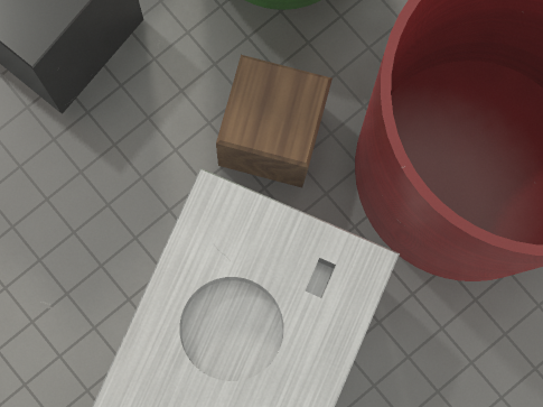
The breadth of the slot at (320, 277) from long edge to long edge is 6mm.
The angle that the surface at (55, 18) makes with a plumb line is 90°.
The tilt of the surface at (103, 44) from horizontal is 90°.
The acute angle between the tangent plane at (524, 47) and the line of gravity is 2°.
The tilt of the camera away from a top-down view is 12°.
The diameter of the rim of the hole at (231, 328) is 32mm.
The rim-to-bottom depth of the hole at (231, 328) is 9mm.
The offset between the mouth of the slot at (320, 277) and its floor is 8mm.
